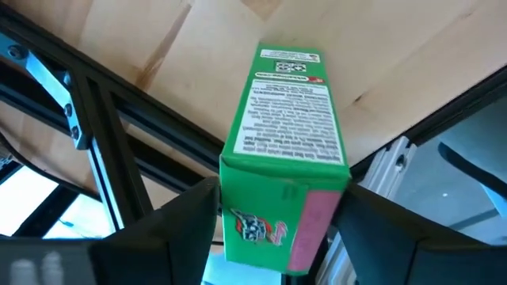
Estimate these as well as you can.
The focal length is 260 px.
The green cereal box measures 1.7 inches across.
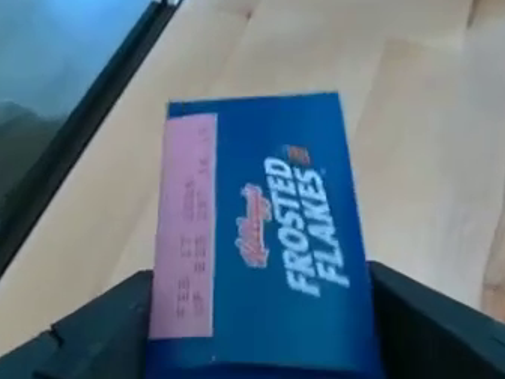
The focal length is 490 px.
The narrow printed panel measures 0.4 inches across.
